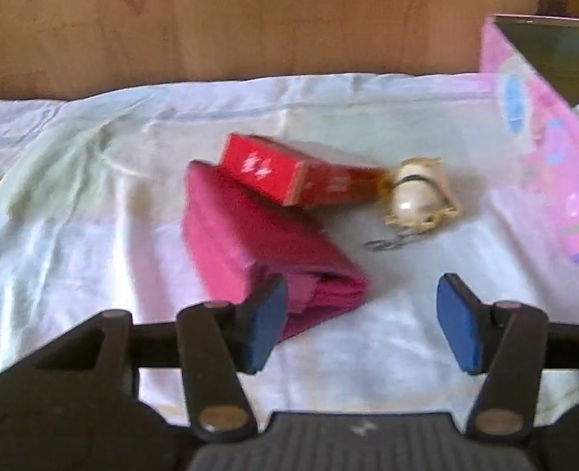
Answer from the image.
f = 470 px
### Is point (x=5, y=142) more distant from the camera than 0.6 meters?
no

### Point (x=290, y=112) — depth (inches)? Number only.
15.5

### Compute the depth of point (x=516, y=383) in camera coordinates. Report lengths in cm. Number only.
6.8

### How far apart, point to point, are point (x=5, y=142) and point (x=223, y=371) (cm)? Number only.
46.9

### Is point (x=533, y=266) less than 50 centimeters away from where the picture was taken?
yes

